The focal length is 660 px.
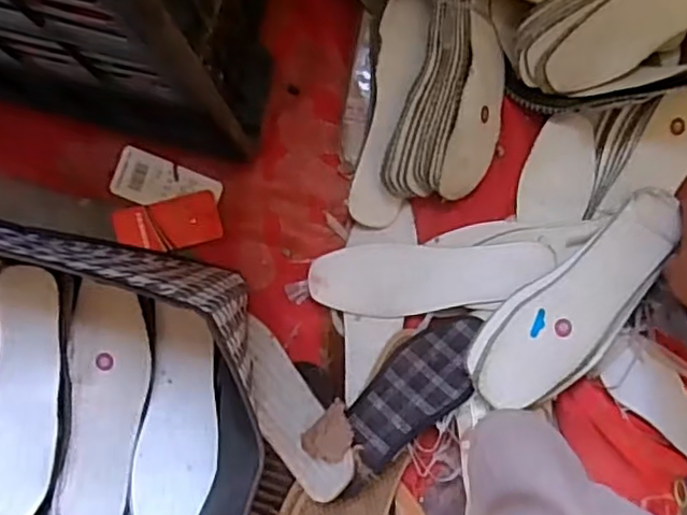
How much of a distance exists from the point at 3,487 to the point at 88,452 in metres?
0.072

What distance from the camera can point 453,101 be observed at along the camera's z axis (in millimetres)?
577

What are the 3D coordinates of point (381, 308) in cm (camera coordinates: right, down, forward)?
(3.7, 4.7, 60.8)

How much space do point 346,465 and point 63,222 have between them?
0.331 meters

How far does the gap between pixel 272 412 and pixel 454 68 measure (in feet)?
1.126

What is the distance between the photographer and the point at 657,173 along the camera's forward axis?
601 millimetres

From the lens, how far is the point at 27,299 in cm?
59.2

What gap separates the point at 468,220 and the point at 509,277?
0.229 feet

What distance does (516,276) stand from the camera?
59.6cm

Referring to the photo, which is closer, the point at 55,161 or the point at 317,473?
the point at 317,473

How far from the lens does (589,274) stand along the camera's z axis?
0.558 metres

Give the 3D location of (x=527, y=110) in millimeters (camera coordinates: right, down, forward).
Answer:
(177, -138, 626)

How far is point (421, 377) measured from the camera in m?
0.584

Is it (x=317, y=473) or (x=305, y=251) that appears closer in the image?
(x=317, y=473)

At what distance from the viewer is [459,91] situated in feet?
1.897

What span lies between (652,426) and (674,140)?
0.270 metres

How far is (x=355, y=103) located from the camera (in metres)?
0.624

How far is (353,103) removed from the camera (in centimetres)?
62.4

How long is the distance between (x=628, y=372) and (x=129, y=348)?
1.506ft

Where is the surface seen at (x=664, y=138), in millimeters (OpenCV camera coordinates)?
(301, -111, 599)
